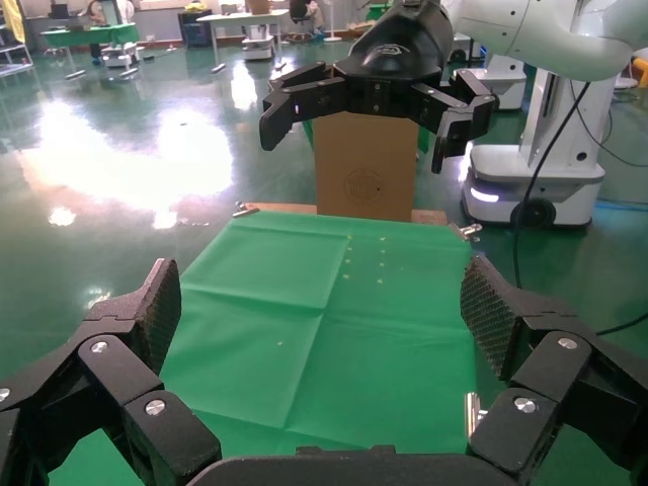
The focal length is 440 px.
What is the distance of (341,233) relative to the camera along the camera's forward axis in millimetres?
1053

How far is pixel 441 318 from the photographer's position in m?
0.817

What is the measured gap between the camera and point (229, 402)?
645 mm

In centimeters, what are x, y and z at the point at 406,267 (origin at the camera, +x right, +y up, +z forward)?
(17.3, -5.3, 95.0)

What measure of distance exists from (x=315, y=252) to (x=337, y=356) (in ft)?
1.002

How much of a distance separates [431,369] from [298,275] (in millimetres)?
326

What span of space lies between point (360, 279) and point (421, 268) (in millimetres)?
138

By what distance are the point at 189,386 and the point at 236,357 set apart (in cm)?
8.9

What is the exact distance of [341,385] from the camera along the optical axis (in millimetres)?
685

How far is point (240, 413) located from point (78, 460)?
22.0cm

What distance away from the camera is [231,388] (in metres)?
0.666

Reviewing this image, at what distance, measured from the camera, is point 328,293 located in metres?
0.870

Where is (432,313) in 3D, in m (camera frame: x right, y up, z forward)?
(0.199, -0.130, 0.828)

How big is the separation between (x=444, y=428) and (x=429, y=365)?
11.6cm

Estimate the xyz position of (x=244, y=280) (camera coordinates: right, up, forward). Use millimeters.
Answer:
(-163, -77, 887)

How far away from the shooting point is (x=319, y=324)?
0.791 meters

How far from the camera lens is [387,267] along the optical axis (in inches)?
37.31

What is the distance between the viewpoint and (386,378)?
700mm
